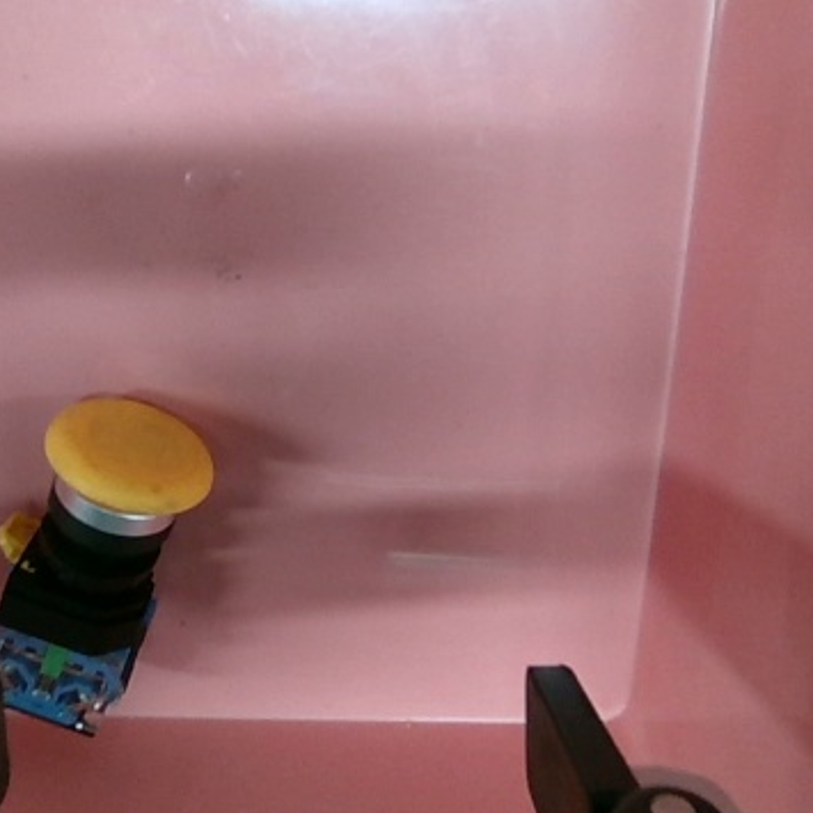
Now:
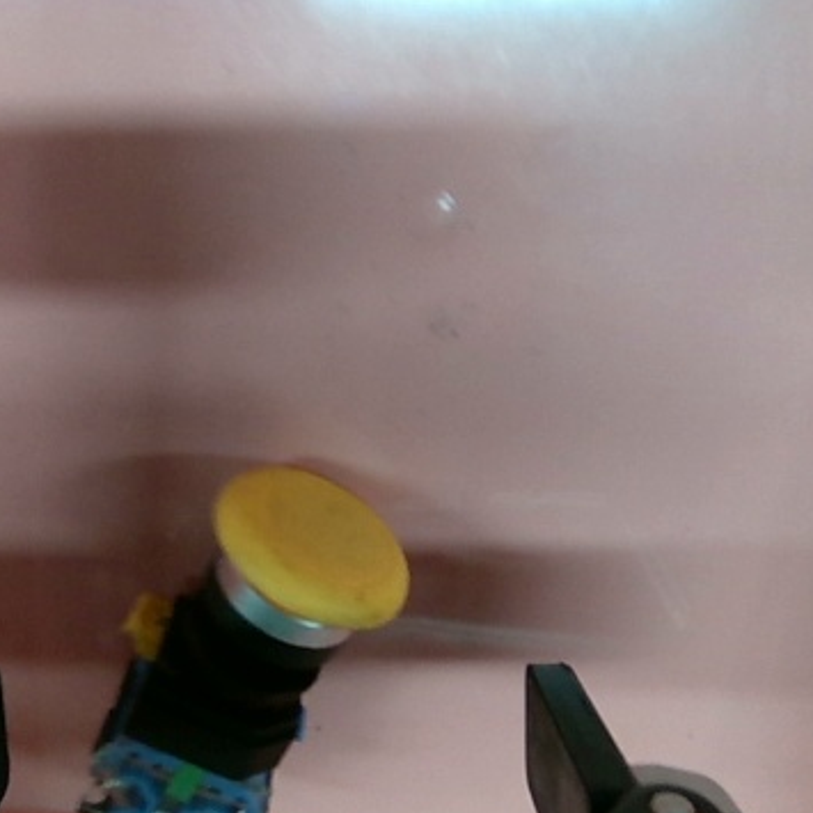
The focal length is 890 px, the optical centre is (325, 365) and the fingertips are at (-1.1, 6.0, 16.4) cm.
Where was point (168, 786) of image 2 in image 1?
[41, 666]
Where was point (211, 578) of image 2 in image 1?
[53, 492]
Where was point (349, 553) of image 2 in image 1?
[160, 458]
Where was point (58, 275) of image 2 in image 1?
out of view
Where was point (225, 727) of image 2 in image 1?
[77, 611]
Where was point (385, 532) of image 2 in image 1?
[194, 438]
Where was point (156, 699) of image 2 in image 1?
[20, 593]
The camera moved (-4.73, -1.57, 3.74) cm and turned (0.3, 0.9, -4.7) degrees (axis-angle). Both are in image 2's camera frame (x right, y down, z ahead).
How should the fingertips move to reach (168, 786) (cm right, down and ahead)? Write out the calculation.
In image 1: (41, 666)
Lens distortion: small
Without the rotation = (41, 666) rotated by (-0.3, -0.9, 4.7) degrees = (1, 648)
Shift in x = 1 - 168 = -167 px
Pixels from centre = 1 - 325 = -324 px
Depth = (focal length × move right - pixels from centre × move ahead) / shift = (890 × (-4.73) - (-324) × 3.74) / (-167) = (-4209.7 - (-1211.76)) / (-167) = -2997.94 / (-167) = 18.0 cm
Right of the camera = (x - centre x) × depth / focal length = (168 - 325) × 18.0 / 890 = -3.2 cm
Down from the camera = (y - centre y) × depth / focal length = (786 - 365) × 18.0 / 890 = 8.5 cm
Offset = (right, down, depth) - fingertips = (-3.2, 8.5, 18.0) - (-1.1, 6.0, 16.4) = (-2.1, 2.5, 1.6) cm
Is that point where the fingertips would close? no
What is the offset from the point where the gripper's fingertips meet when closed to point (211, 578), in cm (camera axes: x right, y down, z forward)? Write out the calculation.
In image 1: (53, 492)
Lens distortion: small
Without the rotation = (53, 492) rotated by (-0.3, -0.9, 4.7) degrees = (28, 474)
Shift in x = 28 - 211 = -183 px
Pixels from centre = 28 - 325 = -297 px
Depth = (focal length × move right - pixels from centre × move ahead) / shift = (890 × (-4.73) - (-297) × 3.74) / (-183) = (-4209.7 - (-1110.78)) / (-183) = -3098.92 / (-183) = 16.9 cm
Right of the camera = (x - centre x) × depth / focal length = (211 - 325) × 16.9 / 890 = -2.2 cm
Down from the camera = (y - centre y) × depth / focal length = (578 - 365) × 16.9 / 890 = 4.0 cm
Offset = (right, down, depth) - fingertips = (-2.2, 4.0, 16.9) - (-1.1, 6.0, 16.4) = (-1.1, -2.0, 0.5) cm
Is that point where the fingertips would close? no
